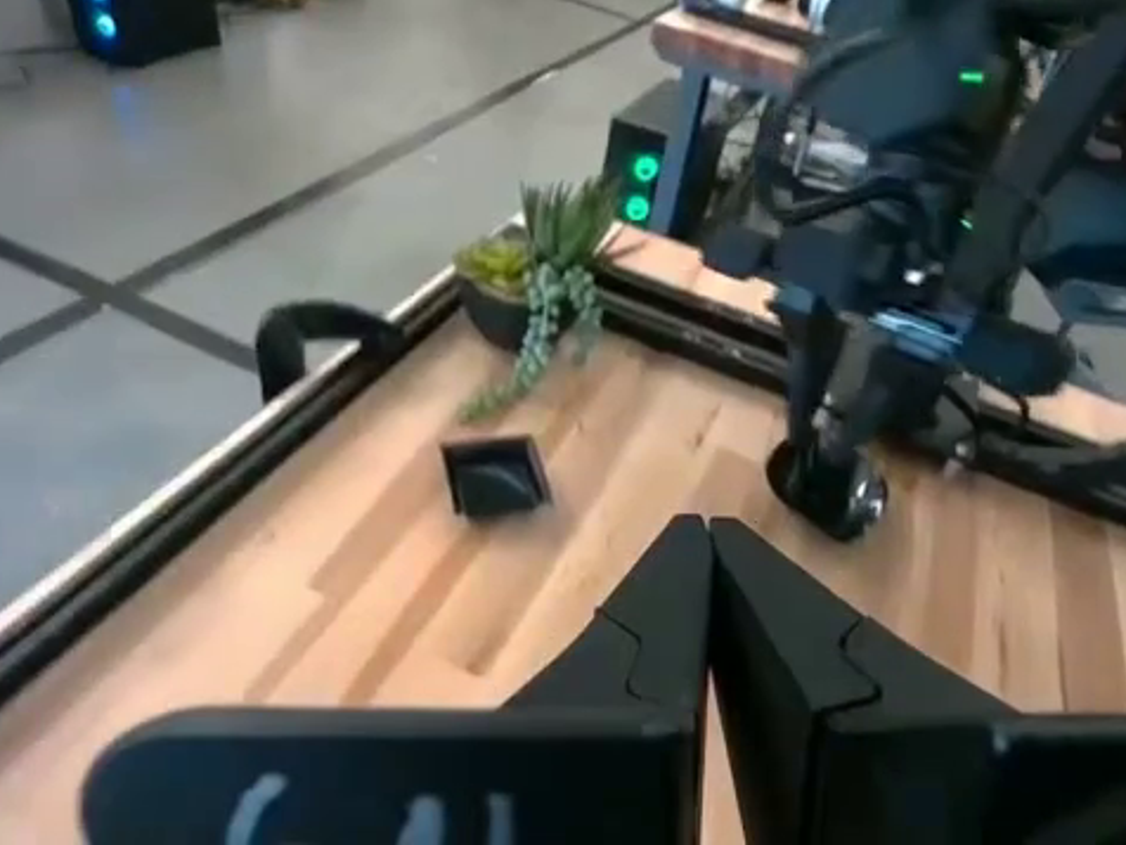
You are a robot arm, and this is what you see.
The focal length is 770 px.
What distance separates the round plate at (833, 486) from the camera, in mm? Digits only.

514

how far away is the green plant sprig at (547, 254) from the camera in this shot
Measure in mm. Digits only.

572

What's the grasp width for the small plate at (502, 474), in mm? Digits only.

59

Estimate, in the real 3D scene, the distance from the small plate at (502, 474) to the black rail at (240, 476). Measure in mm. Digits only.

156

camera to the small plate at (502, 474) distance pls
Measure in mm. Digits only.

496

